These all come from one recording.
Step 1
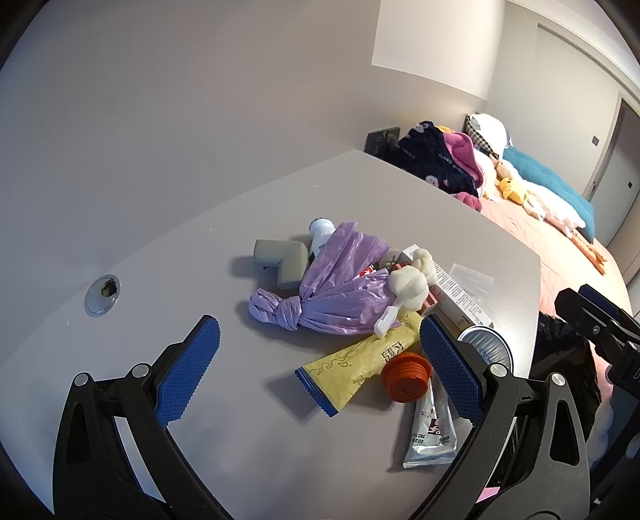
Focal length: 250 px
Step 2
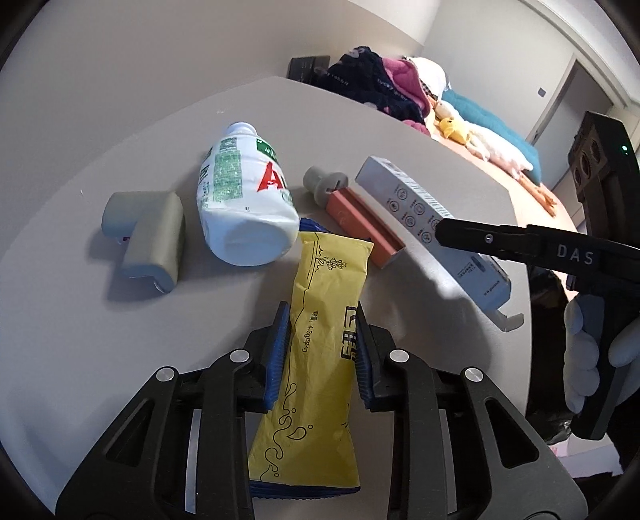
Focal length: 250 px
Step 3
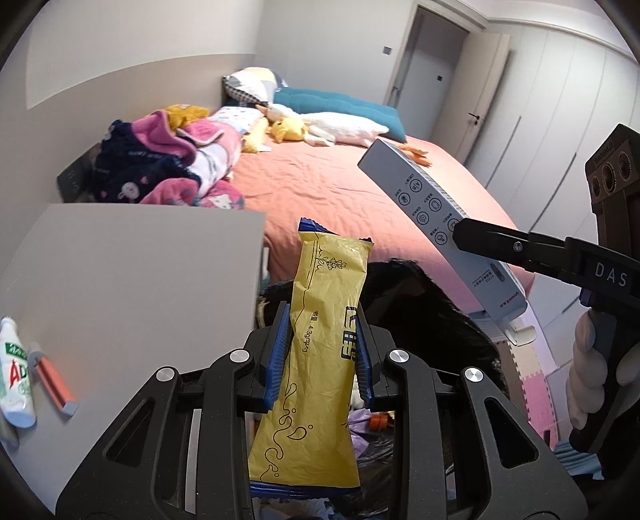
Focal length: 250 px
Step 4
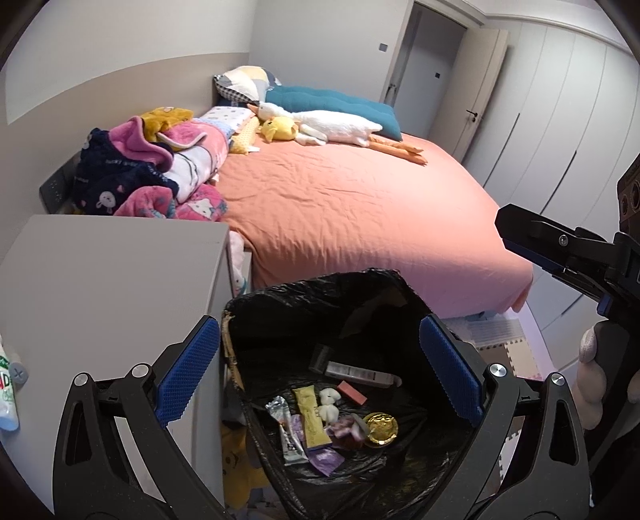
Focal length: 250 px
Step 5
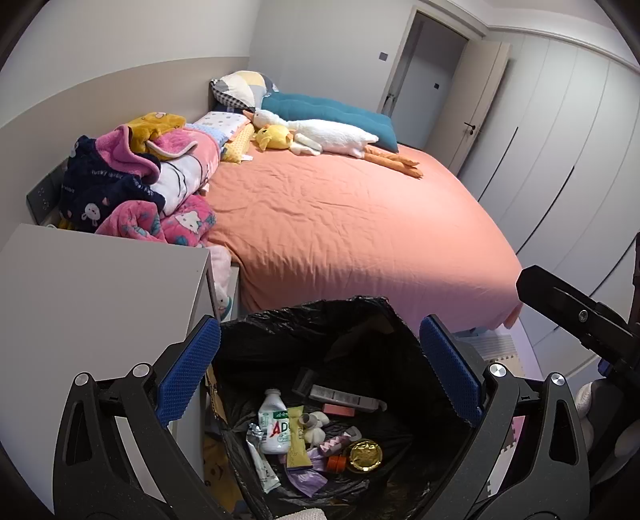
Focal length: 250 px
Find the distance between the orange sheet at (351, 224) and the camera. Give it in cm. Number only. 91.8
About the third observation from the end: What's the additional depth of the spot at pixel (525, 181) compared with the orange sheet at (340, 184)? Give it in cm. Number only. 37.6
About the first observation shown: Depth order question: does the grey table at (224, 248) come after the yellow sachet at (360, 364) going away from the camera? yes
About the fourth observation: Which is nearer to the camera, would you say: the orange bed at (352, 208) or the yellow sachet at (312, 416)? yellow sachet
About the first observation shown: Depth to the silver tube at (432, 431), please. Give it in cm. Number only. 15.3
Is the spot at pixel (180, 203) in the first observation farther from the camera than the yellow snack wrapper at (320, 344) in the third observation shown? yes
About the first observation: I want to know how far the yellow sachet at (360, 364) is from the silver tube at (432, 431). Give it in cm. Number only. 9.3
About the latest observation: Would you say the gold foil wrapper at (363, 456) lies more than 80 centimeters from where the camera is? no
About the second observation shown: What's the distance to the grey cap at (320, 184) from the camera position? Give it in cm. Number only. 17.8
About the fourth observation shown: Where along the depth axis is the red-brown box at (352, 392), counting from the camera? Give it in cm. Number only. 45.2
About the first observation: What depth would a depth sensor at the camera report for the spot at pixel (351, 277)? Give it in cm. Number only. 22.6
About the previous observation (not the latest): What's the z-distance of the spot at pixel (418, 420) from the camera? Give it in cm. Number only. 41.5
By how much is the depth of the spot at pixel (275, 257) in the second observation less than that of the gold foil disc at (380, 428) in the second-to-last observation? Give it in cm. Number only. 24.1
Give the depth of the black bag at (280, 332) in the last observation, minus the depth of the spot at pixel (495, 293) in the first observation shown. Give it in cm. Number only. 8.4
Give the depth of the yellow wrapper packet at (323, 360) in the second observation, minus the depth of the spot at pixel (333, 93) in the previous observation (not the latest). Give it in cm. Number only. -156.9
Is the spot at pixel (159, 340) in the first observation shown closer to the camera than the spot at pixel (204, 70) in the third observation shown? yes
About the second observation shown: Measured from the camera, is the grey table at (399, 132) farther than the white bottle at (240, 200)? yes
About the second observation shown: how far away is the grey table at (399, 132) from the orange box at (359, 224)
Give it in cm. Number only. 25.3
